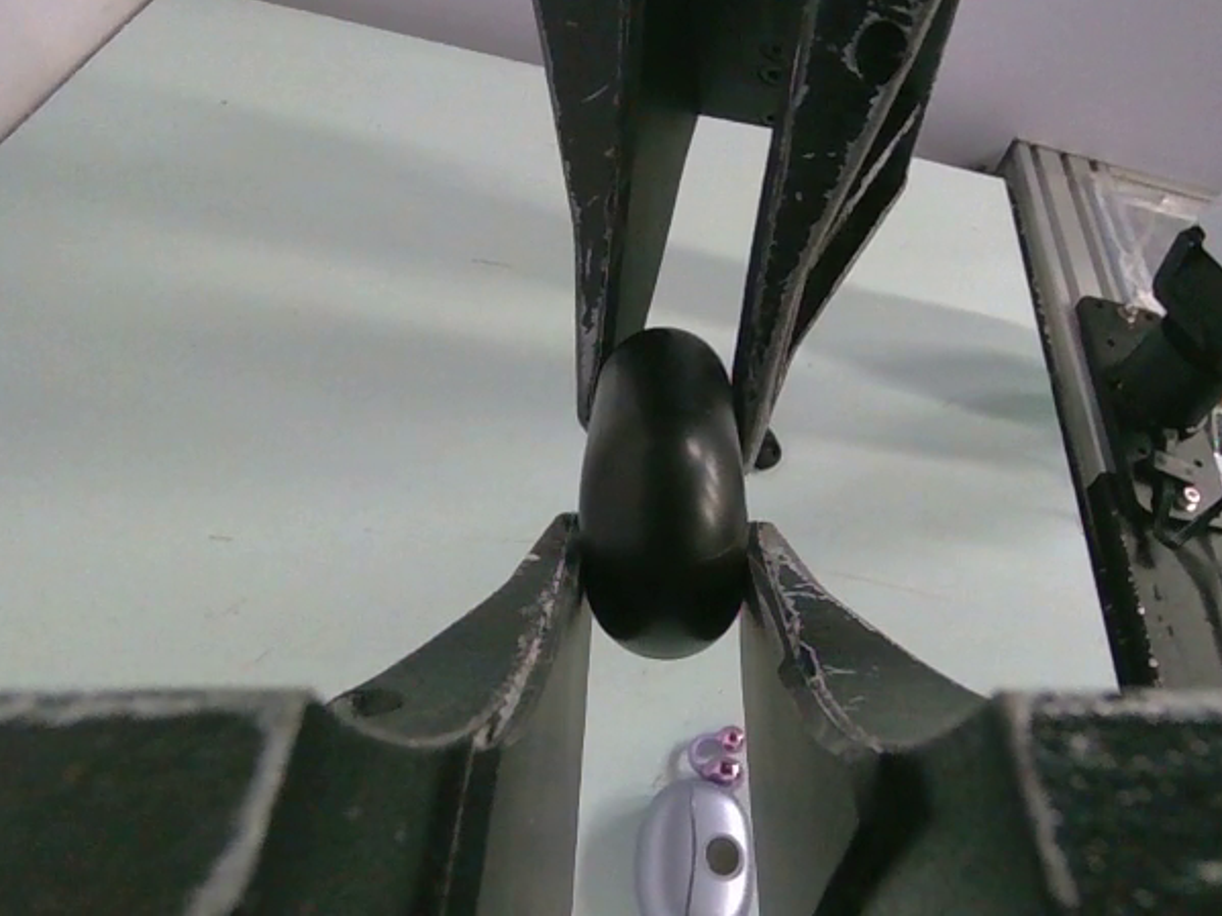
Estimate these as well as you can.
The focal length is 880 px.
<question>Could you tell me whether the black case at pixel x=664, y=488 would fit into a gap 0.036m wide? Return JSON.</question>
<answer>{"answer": true}</answer>
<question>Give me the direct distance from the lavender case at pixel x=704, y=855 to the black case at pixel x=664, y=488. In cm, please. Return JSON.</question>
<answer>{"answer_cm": 27.9}</answer>
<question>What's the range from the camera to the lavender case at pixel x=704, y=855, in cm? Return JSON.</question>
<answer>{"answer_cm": 34.8}</answer>
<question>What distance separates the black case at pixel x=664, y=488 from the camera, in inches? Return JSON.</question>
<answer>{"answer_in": 4.8}</answer>
